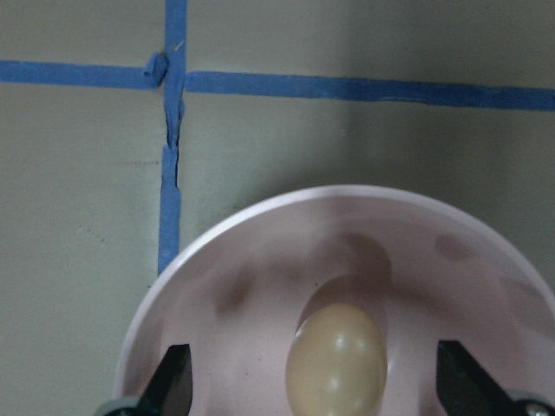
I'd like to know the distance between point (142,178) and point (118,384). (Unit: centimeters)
9.6 centimeters
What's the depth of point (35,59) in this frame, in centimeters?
18.6 centimeters
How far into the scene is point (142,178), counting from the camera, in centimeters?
19.2 centimeters
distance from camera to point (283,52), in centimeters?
18.4 centimeters
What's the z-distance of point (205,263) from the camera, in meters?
0.141 meters
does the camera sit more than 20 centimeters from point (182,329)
no
